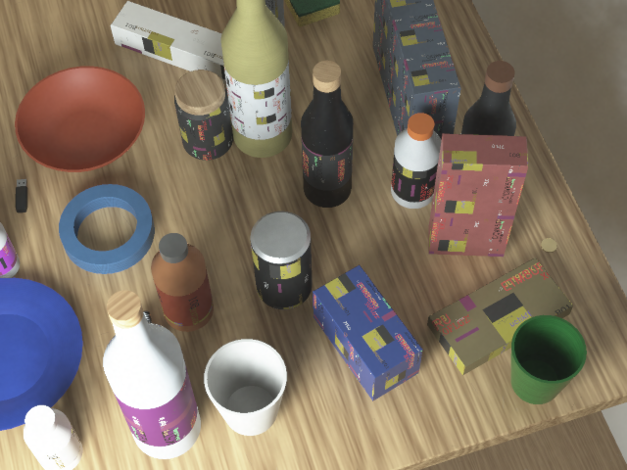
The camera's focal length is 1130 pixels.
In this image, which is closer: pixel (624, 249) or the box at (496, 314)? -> box at (496, 314)
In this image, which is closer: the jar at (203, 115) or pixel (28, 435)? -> pixel (28, 435)
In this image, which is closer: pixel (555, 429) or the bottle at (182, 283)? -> bottle at (182, 283)
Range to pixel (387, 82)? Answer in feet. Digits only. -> 4.8
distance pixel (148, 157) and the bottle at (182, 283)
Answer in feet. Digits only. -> 0.9
